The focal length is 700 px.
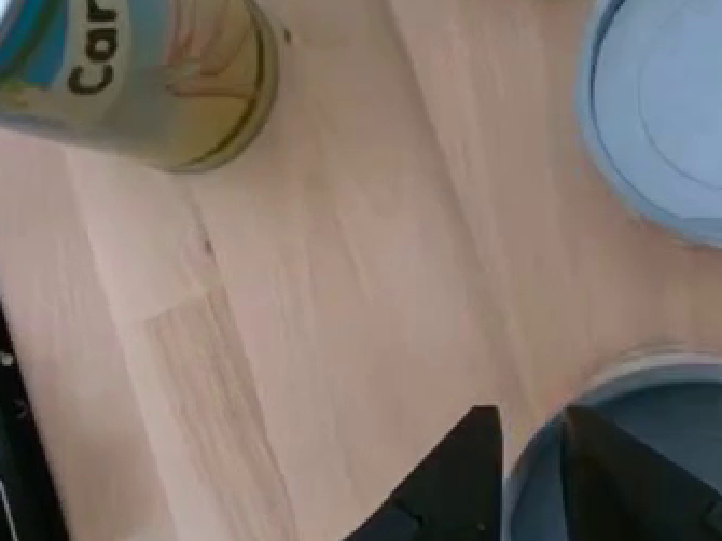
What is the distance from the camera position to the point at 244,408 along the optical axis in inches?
9.60

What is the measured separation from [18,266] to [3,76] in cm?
13.9

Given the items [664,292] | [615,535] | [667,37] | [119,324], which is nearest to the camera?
[615,535]

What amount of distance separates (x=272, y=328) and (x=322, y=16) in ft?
0.34

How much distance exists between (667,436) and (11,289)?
0.822 ft

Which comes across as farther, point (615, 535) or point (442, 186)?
point (442, 186)

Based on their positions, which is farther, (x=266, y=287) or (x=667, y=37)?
(x=266, y=287)

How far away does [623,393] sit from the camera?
0.12 metres

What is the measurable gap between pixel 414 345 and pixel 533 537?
0.10 m

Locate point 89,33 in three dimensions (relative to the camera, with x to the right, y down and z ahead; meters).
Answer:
(-0.059, -0.052, 0.170)

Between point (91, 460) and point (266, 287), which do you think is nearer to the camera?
point (266, 287)

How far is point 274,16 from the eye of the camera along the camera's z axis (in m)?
0.24

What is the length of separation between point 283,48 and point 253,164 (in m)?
0.04

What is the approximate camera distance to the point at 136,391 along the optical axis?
26.2cm

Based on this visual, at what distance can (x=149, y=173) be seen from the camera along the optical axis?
261mm

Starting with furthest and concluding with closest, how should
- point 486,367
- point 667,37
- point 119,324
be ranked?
point 119,324 > point 486,367 > point 667,37

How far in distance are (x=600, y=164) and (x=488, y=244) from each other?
4.6 cm

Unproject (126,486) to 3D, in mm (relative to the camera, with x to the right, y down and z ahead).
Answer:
(-83, 78, 264)

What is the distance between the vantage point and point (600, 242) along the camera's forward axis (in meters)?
0.16

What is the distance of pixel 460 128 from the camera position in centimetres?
17.1

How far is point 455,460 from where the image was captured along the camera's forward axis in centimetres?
7.8

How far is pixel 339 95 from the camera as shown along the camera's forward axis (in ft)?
0.76

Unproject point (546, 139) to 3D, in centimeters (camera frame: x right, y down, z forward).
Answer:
(4.4, -3.1, 16.3)
